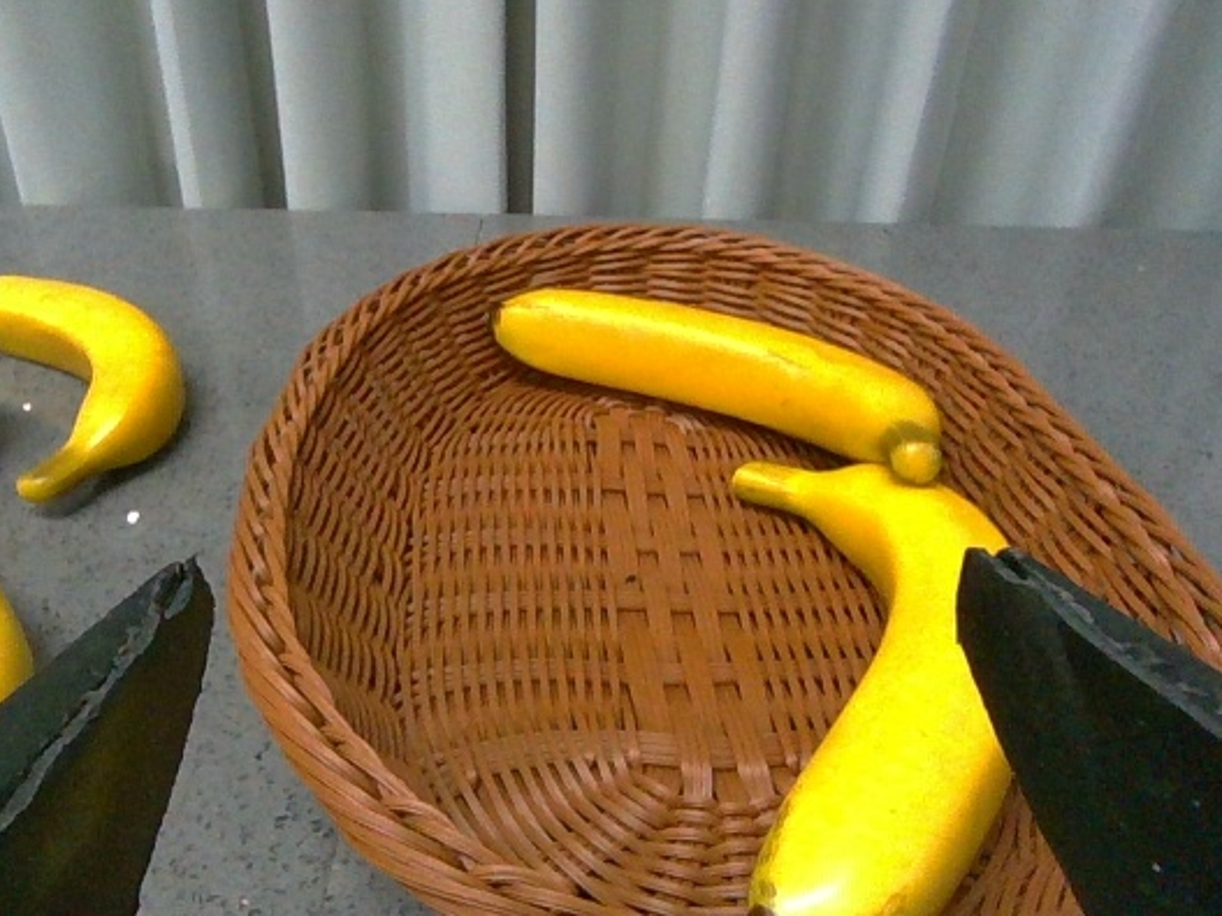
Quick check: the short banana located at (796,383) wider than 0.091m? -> No
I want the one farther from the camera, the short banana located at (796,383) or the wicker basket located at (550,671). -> It's the short banana.
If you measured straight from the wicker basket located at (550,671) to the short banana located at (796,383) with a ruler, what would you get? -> Straight line: 145mm.
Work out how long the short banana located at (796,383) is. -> Best guess, 177mm.
